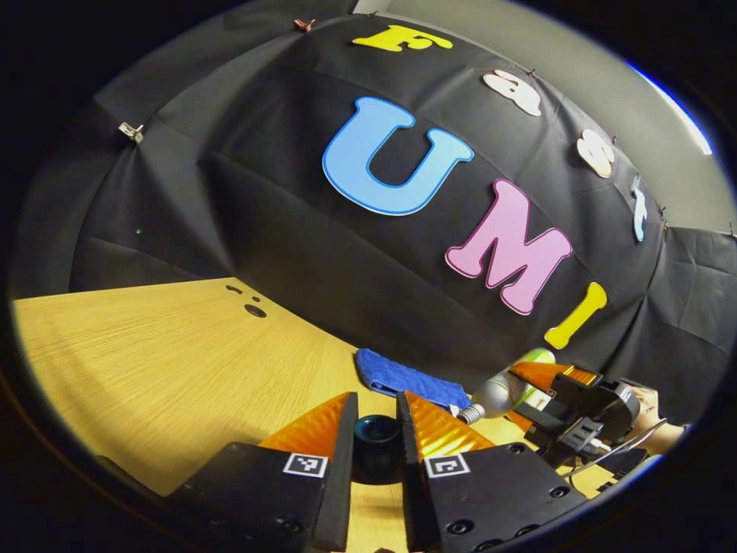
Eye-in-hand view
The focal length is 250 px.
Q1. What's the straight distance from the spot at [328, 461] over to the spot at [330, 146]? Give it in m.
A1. About 0.650 m

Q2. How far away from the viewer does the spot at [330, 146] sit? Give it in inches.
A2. About 21.0 in

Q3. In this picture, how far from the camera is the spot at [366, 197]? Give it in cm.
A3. About 57.8 cm

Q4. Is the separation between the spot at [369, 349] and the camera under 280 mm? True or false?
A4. False

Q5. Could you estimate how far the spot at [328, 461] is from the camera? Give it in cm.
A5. About 6.0 cm

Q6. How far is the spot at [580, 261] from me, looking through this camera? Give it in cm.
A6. About 61.6 cm

